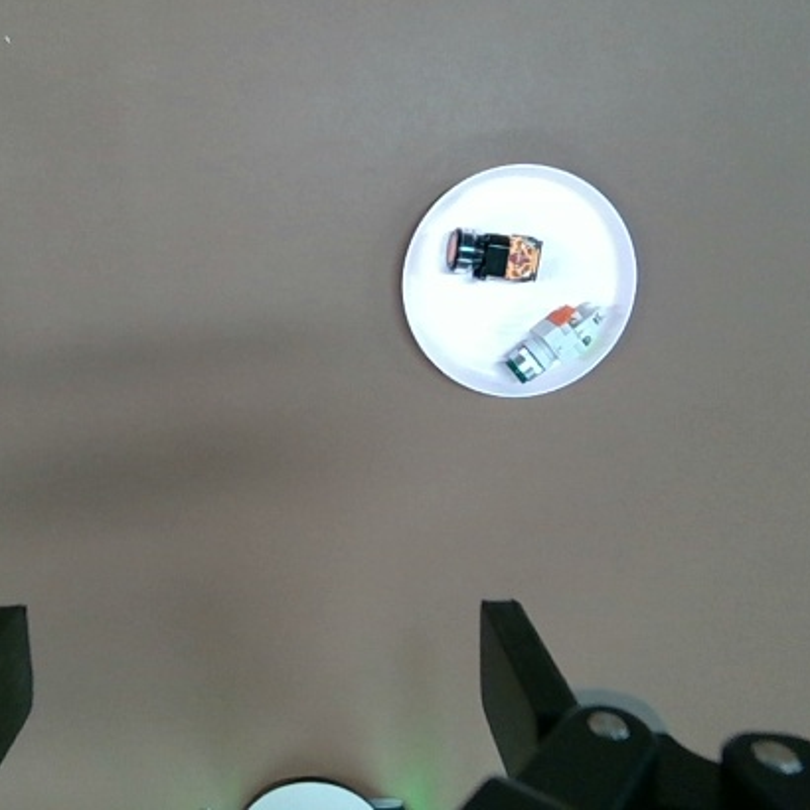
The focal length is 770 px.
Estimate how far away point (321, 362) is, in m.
0.64
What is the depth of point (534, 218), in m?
0.61
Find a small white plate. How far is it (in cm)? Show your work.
Pixel: (469, 321)
Endpoints: (519, 164), (519, 396)
Span in pixels = 396 - 164 = 232 px
Real span ≈ 18.4 cm
Distance = focal length × real span / span in pixels = 770 × 18.4 / 232 = 61.1 cm
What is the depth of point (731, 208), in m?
0.61
